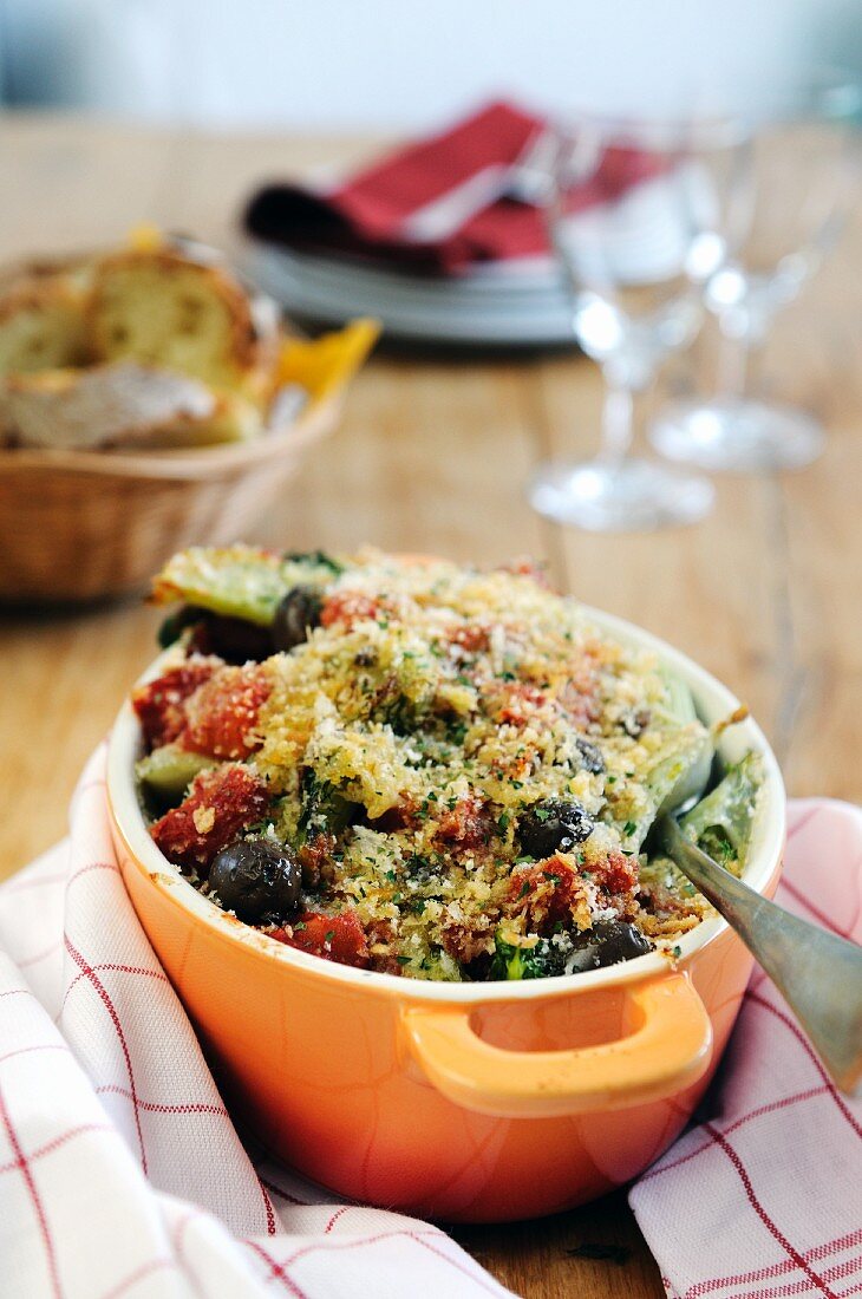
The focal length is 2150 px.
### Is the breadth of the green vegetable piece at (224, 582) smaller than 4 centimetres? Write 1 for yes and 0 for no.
1

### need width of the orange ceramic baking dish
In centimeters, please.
14.2 centimetres

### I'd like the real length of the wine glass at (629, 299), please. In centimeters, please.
15.7 centimetres

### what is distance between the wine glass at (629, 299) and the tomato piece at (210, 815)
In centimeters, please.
37.1 centimetres

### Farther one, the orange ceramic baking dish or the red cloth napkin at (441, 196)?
The red cloth napkin

